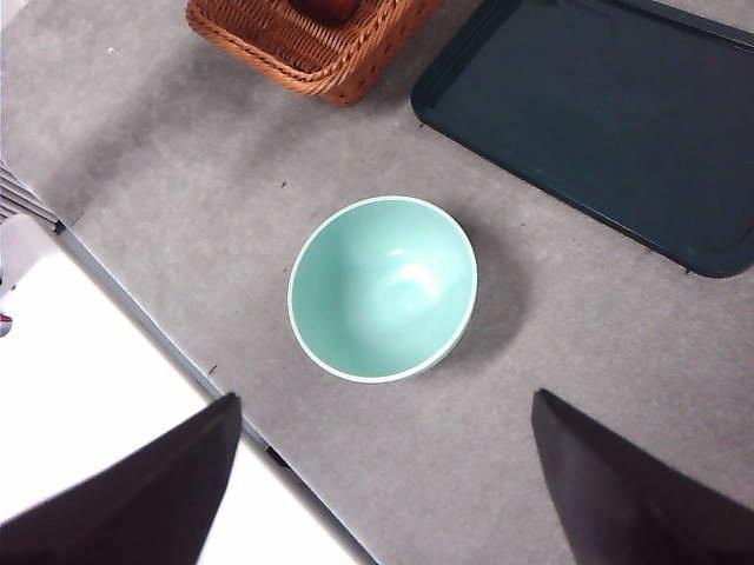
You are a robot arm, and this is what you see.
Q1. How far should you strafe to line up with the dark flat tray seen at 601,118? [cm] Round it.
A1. right 15cm

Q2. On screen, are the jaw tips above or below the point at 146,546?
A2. above

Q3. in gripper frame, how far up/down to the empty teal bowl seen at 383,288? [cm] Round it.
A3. down 7cm

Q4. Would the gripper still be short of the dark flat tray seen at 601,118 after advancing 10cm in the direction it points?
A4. yes

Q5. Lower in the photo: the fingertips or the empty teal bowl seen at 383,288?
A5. the fingertips

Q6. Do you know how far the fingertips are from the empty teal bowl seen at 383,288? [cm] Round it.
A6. roughly 26cm

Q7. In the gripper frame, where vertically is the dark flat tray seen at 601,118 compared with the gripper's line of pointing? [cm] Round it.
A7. up 4cm

